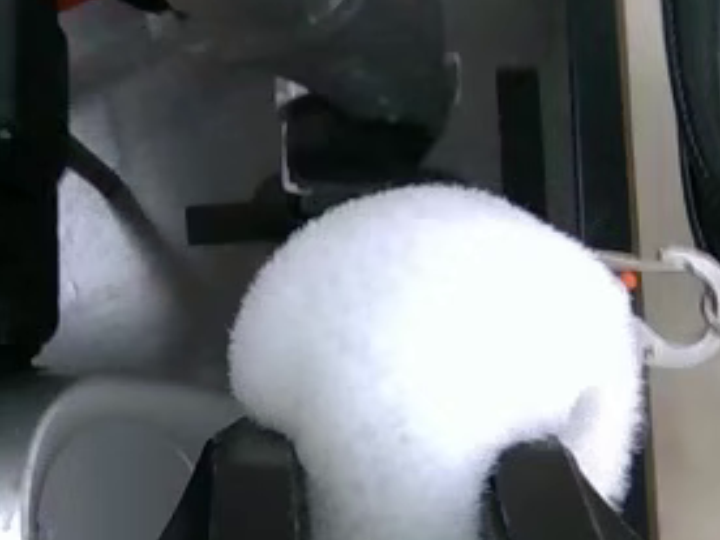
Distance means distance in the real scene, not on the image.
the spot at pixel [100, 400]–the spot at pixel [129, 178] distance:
68.4 cm
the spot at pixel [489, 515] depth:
7.7 cm
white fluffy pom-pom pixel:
[431, 371]
